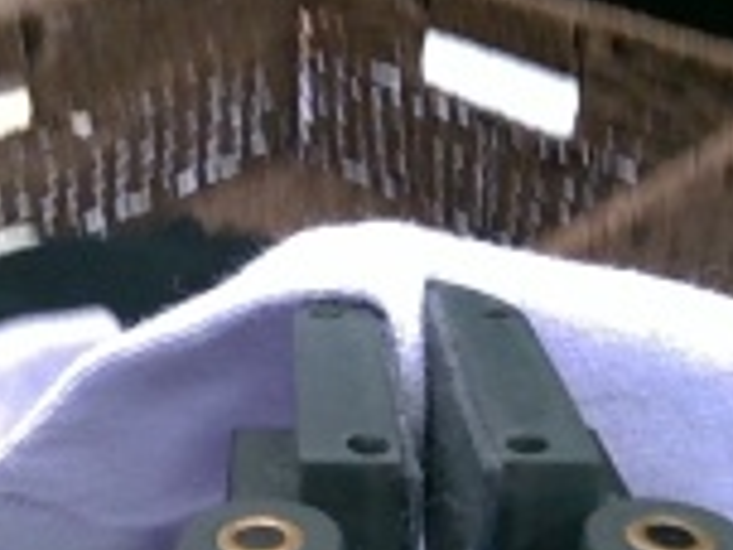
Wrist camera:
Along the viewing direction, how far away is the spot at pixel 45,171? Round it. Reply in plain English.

The distance between the lens and the spot at pixel 45,171 is 44 centimeters.

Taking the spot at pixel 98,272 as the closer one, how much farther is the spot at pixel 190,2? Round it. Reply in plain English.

Compared with the spot at pixel 98,272, the spot at pixel 190,2 is farther from the lens by 7 centimeters.

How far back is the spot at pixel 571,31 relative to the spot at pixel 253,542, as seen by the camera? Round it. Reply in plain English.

The spot at pixel 571,31 is farther from the camera than the spot at pixel 253,542 by 34 centimeters.

